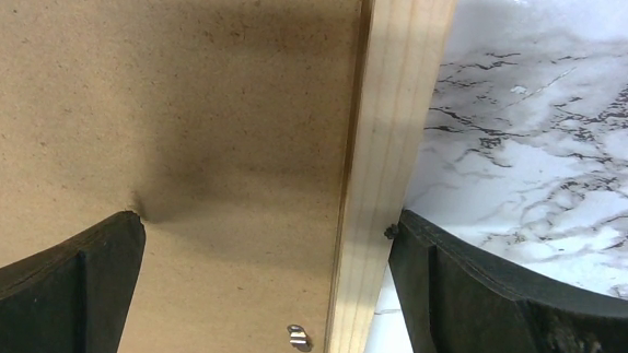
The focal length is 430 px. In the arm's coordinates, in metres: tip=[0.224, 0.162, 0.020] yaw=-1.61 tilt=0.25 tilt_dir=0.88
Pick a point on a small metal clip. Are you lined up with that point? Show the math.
Small metal clip: pixel (301, 341)
Going straight down, the gripper lands at: (265, 214)
Offset right in the image ≈ 0.014 m
Offset up in the image ≈ -0.088 m
Image right, in the arm's axes = (cos(yaw), sin(yaw)) = (cos(-1.61), sin(-1.61)) = (-0.039, -0.999)
Image up, in the arm's axes = (-sin(yaw), cos(yaw)) = (0.999, -0.039)
Move = offset right · image right + offset up · image up = 0.014 · (-0.039, -0.999) + (-0.088) · (0.999, -0.039) = (-0.088, -0.011) m
Goal = tip + move = (0.224, 0.162) + (-0.088, -0.011) = (0.136, 0.151) m
Length of the move = √((-0.088)² + (-0.011)²) = 0.089 m
Lined up (within 0.02 m)? 0.089 ≥ 0.02, so no
